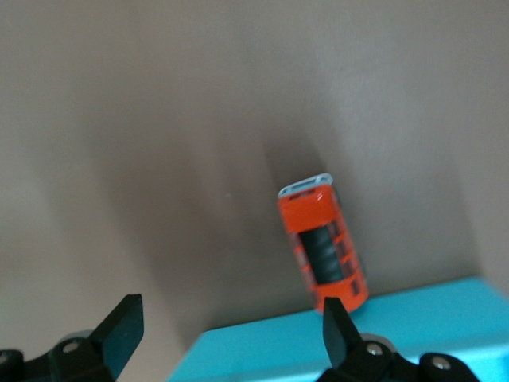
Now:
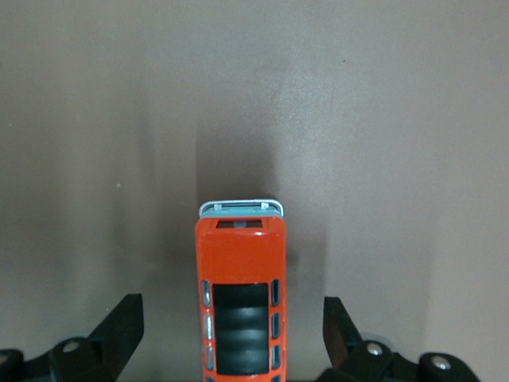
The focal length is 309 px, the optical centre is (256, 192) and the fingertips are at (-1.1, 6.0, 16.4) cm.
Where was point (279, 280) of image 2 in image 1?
[336, 220]
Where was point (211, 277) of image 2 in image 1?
[295, 229]
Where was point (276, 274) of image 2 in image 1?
[332, 217]
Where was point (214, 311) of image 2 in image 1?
[303, 248]
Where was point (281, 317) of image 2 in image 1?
[346, 242]
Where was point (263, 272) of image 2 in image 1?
[324, 218]
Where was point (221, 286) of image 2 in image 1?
[302, 233]
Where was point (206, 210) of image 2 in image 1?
[282, 193]
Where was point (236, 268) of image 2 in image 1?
[307, 220]
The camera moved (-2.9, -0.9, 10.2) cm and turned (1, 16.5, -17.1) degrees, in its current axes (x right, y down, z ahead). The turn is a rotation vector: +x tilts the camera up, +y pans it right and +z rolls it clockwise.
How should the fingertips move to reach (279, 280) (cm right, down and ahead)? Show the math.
In image 1: (336, 220)
Lens distortion: small
Without the rotation = (336, 220) rotated by (-1, -16.5, 17.1) degrees = (234, 233)
Parallax in y = 233 - 280 = -47 px
Pixels from centre = 233 - 192 = 41 px
Depth = (focal length * move down - pixels from centre * move ahead) / parallax = (309 * (-0.9) - 41 * 10.2) / (-47) = (-278.1 - 418.2) / (-47) = -696.3 / (-47) = 14.8 cm
Right of the camera = (x - centre x) * depth / focal length = (279 - 256) * 14.8 / 309 = 1.1 cm
Down from the camera = (y - centre y) * depth / focal length = (280 - 192) * 14.8 / 309 = 4.2 cm
From the fingertips = (right, down, depth) - fingertips = (1.1, 4.2, 14.8) - (-1.1, 6.0, 16.4) = (2.2, -1.8, -1.6) cm
Would the fingertips close on that exact spot? no
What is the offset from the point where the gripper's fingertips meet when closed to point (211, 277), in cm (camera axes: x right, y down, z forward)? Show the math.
In image 1: (295, 229)
Lens distortion: small
Without the rotation = (295, 229) rotated by (-1, -16.5, 17.1) degrees = (193, 231)
Parallax in y = 231 - 277 = -46 px
Pixels from centre = 231 - 192 = 39 px
Depth = (focal length * move down - pixels from centre * move ahead) / parallax = (309 * (-0.9) - 39 * 10.2) / (-46) = (-278.1 - 397.8) / (-46) = -675.9 / (-46) = 14.7 cm
Right of the camera = (x - centre x) * depth / focal length = (211 - 256) * 14.7 / 309 = -2.1 cm
Down from the camera = (y - centre y) * depth / focal length = (277 - 192) * 14.7 / 309 = 4.0 cm
From the fingertips = (right, down, depth) - fingertips = (-2.1, 4.0, 14.7) - (-1.1, 6.0, 16.4) = (-1.0, -2.0, -1.7) cm
Would the fingertips close on that exact spot? no
